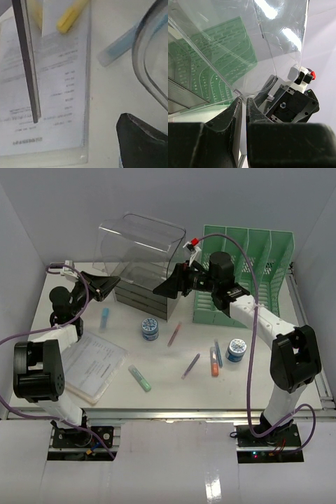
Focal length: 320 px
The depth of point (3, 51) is 25.6 inches.
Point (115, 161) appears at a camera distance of 16.5 inches.
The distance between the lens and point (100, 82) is 19.1 inches.
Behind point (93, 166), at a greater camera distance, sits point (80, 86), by 2.7 inches.
